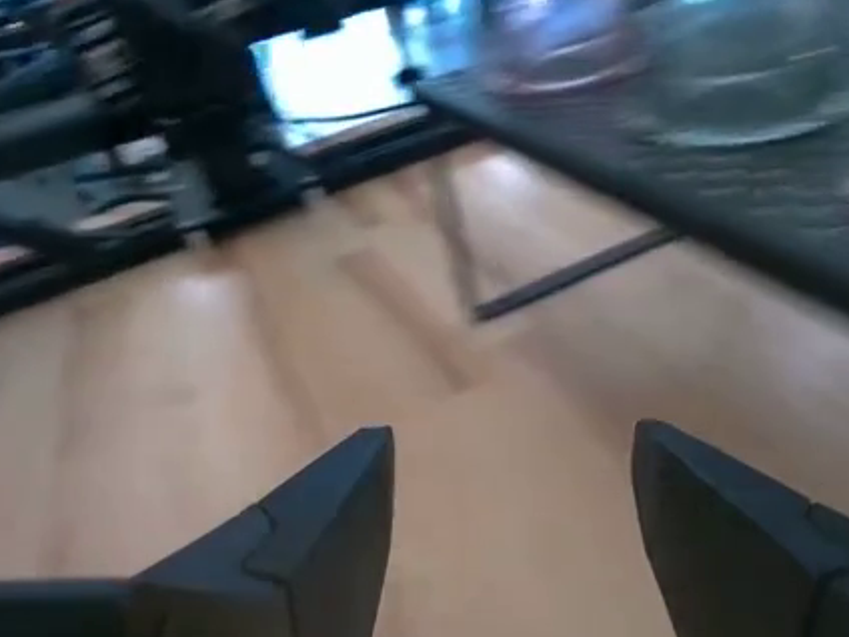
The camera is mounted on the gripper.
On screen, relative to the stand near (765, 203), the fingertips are lower.
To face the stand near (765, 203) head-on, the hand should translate 2.6 in to the right and 1.2 in up.
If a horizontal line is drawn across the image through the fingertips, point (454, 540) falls below it.
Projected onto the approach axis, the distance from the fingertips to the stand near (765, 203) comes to 2.7 in.
